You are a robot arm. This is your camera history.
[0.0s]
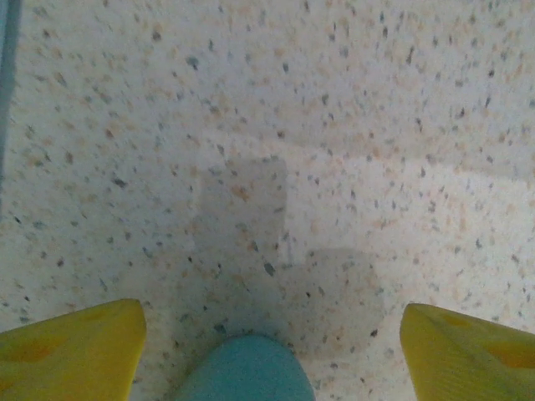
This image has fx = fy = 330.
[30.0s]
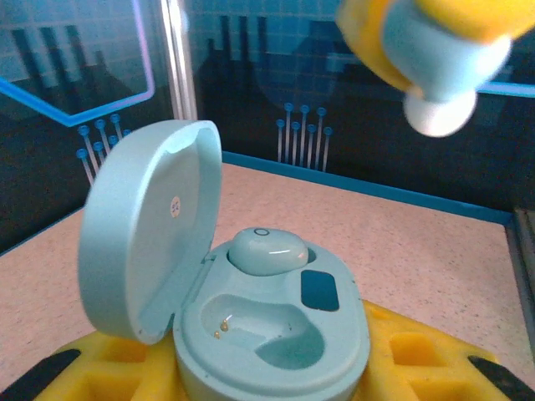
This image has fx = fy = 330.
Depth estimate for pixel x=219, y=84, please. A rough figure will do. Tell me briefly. The depth of pixel x=219, y=84 is 0.74 metres.
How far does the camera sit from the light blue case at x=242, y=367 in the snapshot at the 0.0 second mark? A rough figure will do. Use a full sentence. Seen from the camera, the light blue case at x=242, y=367 in the snapshot at the 0.0 second mark lies at a depth of 0.09 metres.
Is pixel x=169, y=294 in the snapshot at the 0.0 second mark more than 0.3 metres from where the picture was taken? No
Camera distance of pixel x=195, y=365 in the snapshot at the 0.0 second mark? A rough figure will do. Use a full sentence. As far as I can tell, pixel x=195, y=365 in the snapshot at the 0.0 second mark is 0.11 metres from the camera.
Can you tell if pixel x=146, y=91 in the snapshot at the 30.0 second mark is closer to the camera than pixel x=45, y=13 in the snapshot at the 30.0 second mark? No
